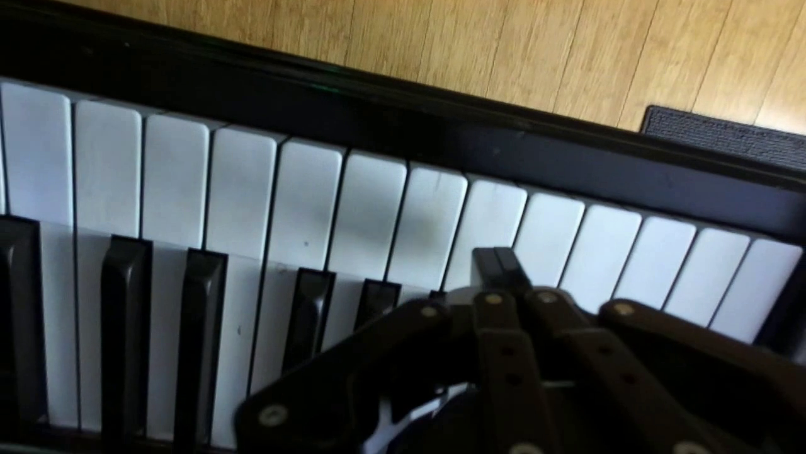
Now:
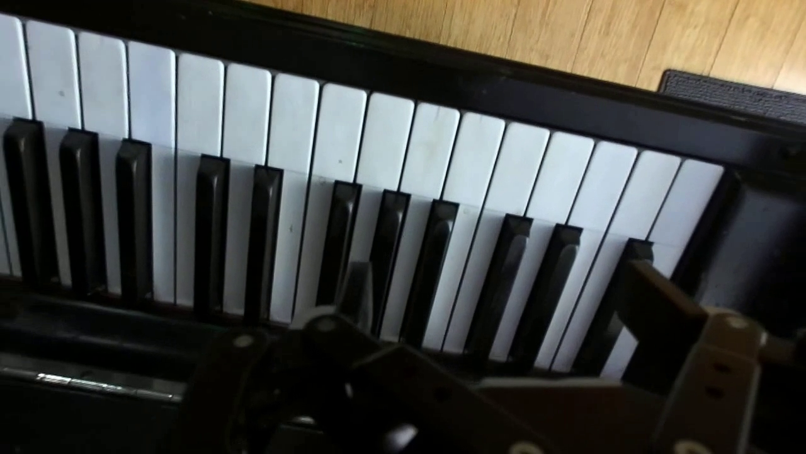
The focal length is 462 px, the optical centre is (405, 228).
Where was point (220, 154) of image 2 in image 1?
[139, 234]
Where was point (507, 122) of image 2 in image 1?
[530, 192]
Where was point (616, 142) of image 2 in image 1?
[666, 217]
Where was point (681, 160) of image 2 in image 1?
[750, 240]
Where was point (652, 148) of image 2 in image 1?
[709, 222]
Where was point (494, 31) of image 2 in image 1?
[475, 65]
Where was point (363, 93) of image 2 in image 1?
[337, 153]
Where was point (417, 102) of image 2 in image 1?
[409, 165]
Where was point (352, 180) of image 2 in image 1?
[323, 267]
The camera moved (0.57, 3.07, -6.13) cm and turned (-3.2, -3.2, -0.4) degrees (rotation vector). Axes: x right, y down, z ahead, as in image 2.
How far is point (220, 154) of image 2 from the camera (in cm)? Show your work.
In image 1: (139, 234)
Lens distortion: small
Corrected for the turn = (139, 234) rotated by (3.2, 3.2, 0.4) degrees = (172, 207)
Parallax in y = 207 - 154 = 53 px
Pixels from centre = 207 - 228 = -21 px
Depth = (focal length × move down - pixels from centre × move ahead) / parallax = (462 × 3.07 - (-21) × (-6.13)) / 53 = (1418.34 - 128.73) / 53 = 1289.61 / 53 = 24.3 cm
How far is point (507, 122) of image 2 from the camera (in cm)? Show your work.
In image 1: (530, 192)
Lens distortion: small
Corrected for the turn = (530, 192) rotated by (3.2, 3.2, 0.4) degrees = (559, 166)
Parallax in x = 559 - 507 = 52 px
Pixels from centre = 559 - 405 = 154 px
Depth = (focal length × move right - pixels from centre × move ahead) / parallax = (462 × 0.57 - 154 × (-6.13)) / 52 = (263.34 - (-944.02)) / 52 = 1207.36 / 52 = 23.2 cm
